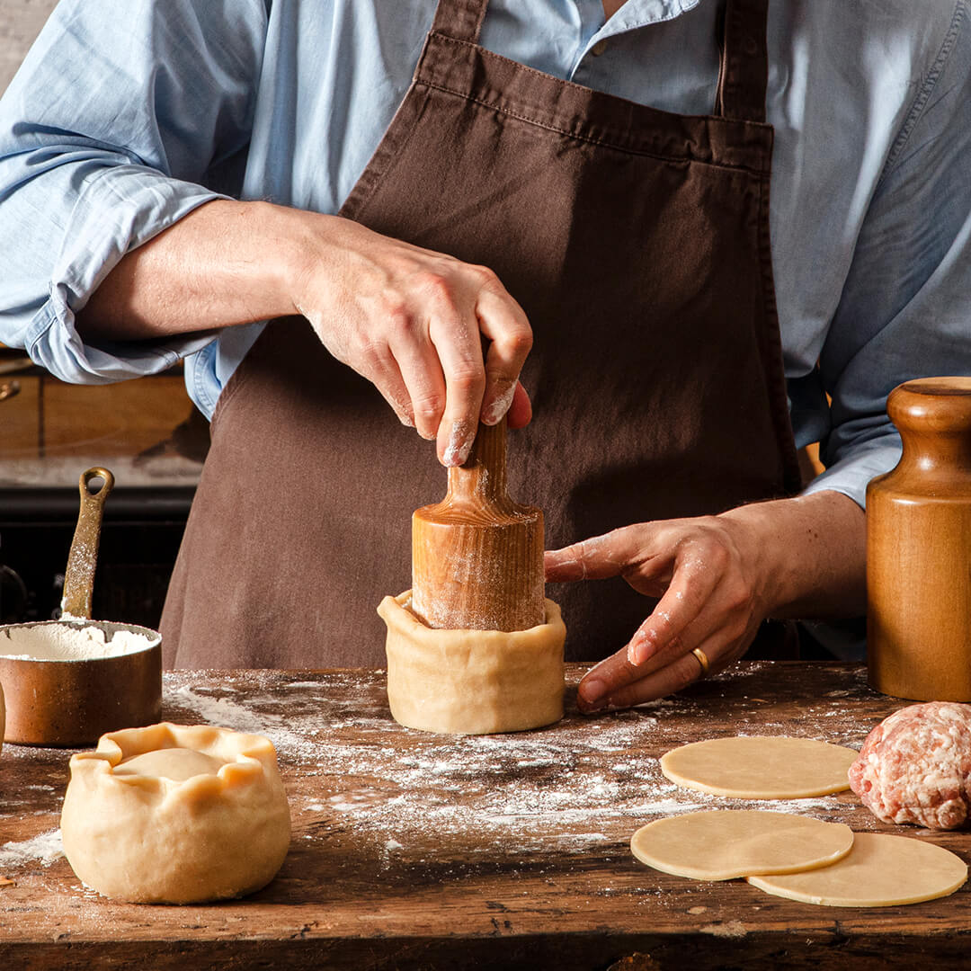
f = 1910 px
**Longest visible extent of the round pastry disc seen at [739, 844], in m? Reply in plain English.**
The span of the round pastry disc seen at [739, 844] along its longest direction is 0.095 meters.

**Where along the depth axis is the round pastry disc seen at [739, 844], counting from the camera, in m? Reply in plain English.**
From the lens, the round pastry disc seen at [739, 844] is about 0.819 meters away.

